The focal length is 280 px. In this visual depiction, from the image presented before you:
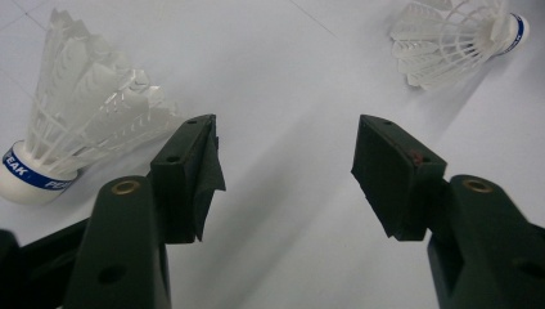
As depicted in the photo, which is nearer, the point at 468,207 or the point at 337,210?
the point at 468,207

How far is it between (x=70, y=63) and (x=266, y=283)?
0.408ft

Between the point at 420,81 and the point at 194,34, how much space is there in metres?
0.145

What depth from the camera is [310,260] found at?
0.472ft

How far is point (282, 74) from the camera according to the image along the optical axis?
17.0 centimetres

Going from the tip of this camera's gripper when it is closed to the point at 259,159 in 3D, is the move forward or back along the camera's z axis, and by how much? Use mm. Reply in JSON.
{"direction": "forward", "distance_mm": 47}

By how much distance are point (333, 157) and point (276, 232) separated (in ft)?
0.173

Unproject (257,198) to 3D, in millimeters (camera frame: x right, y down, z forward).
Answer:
(-8, 23, 149)

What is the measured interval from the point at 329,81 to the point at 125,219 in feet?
0.468

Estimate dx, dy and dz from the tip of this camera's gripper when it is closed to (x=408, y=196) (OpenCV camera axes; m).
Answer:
(0.034, 0.016, -0.028)

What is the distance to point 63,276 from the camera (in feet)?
0.213

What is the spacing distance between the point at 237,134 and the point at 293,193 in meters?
0.045

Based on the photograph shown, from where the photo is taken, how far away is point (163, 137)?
150 mm

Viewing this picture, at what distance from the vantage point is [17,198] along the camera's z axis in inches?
4.58

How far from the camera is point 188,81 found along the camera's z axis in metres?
0.161

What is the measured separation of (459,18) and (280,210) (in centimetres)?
16.6

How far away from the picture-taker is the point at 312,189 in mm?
154

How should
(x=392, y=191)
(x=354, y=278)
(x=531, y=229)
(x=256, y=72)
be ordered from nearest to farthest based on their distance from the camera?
(x=531, y=229) < (x=392, y=191) < (x=354, y=278) < (x=256, y=72)

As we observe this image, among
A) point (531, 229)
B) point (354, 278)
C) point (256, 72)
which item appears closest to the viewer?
point (531, 229)

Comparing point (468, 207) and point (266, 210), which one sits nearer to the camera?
point (468, 207)

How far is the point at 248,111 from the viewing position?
0.161 meters

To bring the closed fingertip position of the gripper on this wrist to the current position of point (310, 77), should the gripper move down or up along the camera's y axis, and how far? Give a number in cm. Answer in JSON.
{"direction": "up", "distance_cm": 4.3}

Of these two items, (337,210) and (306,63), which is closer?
(337,210)

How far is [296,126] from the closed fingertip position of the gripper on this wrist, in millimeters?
57

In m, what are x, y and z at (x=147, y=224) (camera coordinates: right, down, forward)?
(-0.028, 0.016, 0.062)

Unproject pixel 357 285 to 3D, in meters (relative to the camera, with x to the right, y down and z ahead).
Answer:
(0.044, 0.067, 0.144)

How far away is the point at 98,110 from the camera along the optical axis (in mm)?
103
